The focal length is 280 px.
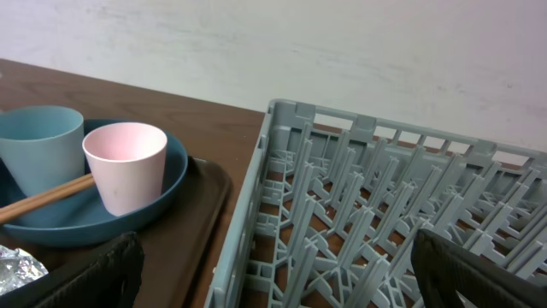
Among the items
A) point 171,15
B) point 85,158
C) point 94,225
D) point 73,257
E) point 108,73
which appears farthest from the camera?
point 108,73

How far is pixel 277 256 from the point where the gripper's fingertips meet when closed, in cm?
19.0

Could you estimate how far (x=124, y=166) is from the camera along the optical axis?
24.5 centimetres

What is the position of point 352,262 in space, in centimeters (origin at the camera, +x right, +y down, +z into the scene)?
(8.5, 11.5, 28.9)

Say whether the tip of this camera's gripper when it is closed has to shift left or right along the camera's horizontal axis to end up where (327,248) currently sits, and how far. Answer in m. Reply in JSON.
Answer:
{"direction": "right", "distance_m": 0.059}

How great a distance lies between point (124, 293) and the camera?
0.279 ft

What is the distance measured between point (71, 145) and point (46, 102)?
0.31 meters

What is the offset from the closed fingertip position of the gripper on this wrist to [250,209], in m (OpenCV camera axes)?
(-0.016, 0.011, 0.132)

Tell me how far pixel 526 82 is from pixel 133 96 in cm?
77.2

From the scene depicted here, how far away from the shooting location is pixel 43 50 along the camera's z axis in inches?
23.36

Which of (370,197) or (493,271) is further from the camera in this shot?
(370,197)

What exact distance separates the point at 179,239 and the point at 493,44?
615 mm

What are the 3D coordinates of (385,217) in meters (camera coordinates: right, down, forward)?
(0.131, 0.074, 0.316)

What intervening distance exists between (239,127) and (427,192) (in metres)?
0.33

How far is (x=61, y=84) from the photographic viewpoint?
1.834ft

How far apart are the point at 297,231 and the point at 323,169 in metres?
0.18

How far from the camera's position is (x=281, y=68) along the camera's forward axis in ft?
1.84

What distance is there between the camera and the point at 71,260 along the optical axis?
247 mm

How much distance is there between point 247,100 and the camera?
60.2cm

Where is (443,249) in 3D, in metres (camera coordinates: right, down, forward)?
(0.049, 0.028, 0.079)

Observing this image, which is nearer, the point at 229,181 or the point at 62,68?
the point at 229,181

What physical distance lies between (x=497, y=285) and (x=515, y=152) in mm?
459

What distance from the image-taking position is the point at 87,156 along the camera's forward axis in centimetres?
24.5

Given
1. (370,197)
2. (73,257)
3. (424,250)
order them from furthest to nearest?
(370,197), (73,257), (424,250)

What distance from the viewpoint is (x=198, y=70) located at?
58.0cm

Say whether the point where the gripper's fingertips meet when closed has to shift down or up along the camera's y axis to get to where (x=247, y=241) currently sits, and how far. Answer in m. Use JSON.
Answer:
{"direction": "down", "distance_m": 0.040}

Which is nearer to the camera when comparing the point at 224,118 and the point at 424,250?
the point at 424,250
